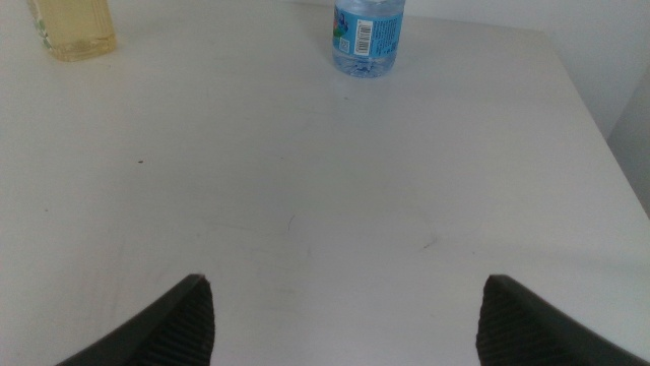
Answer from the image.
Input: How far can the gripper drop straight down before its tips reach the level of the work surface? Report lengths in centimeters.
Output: I'd estimate 12.6 centimetres.
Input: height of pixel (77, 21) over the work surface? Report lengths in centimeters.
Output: It's 3.8 centimetres up.
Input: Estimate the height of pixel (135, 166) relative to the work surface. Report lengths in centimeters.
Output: It's 0.0 centimetres up.
